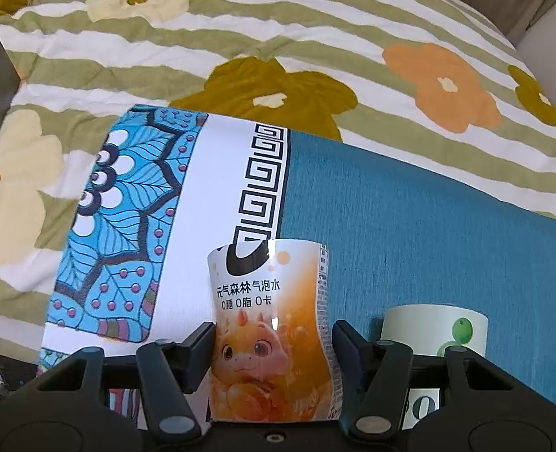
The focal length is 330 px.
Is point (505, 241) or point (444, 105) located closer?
point (505, 241)

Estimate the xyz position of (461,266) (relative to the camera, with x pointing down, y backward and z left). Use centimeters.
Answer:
(2.8, -22.4, -13.9)

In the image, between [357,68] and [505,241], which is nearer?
[505,241]

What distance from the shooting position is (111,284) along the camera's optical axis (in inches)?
6.89

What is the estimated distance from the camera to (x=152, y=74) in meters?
0.480

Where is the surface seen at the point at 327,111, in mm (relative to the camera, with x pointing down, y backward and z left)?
(-179, -499, -78)

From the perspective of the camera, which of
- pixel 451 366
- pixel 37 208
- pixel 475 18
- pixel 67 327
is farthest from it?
pixel 475 18

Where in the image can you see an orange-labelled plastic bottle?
[271,332]

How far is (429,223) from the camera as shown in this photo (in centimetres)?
23.2

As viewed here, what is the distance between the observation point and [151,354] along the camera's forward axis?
9.3cm

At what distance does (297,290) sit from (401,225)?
0.423ft

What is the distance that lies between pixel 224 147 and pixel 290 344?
146 mm

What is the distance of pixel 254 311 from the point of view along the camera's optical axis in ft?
0.416

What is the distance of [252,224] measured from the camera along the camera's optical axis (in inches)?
8.08

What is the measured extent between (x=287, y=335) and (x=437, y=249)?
6.10 inches

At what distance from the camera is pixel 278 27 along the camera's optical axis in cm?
57.0

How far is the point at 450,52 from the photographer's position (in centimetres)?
64.6

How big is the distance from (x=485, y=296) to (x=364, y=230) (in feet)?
0.375
